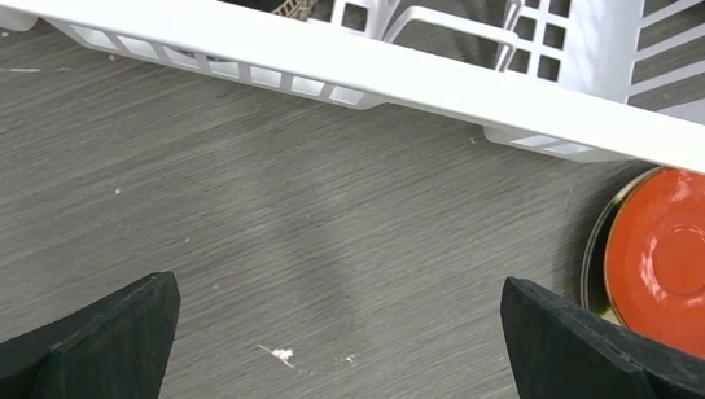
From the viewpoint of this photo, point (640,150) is 0.193 m away.
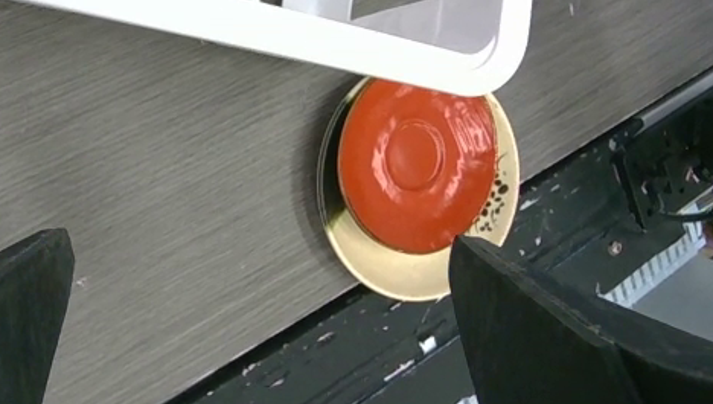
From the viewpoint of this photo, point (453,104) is 0.424 m away.
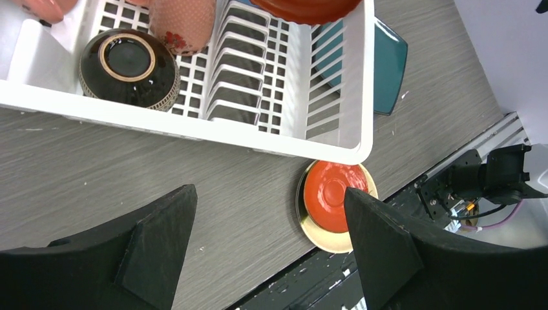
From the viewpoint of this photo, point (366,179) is 0.454 m away.
